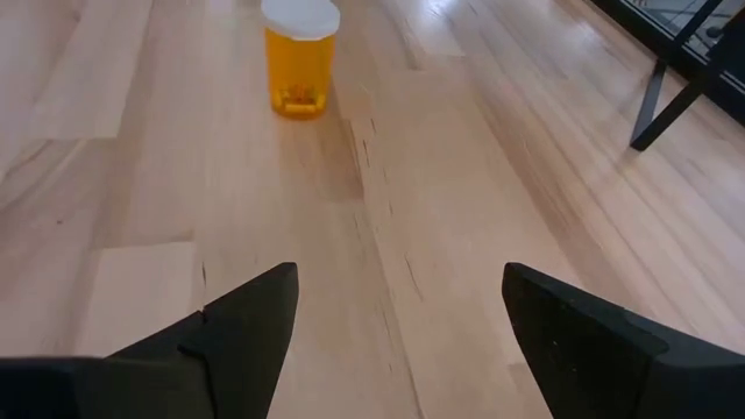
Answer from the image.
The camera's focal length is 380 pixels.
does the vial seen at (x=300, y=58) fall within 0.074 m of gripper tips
no
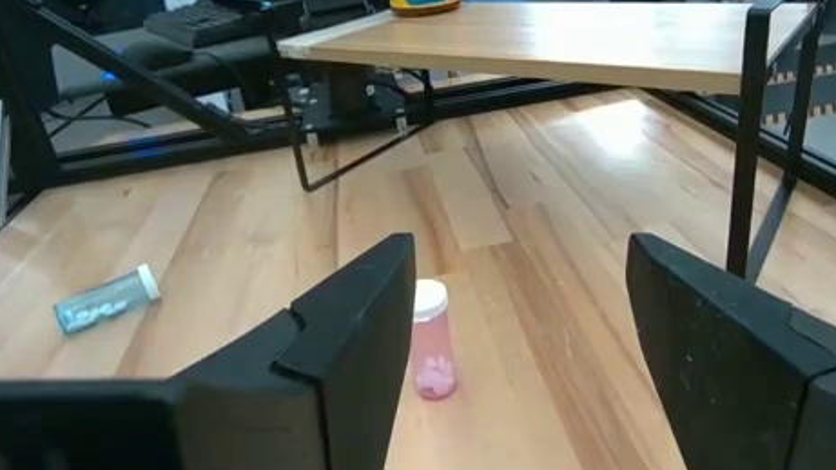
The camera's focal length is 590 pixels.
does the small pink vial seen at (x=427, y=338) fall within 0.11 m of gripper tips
no
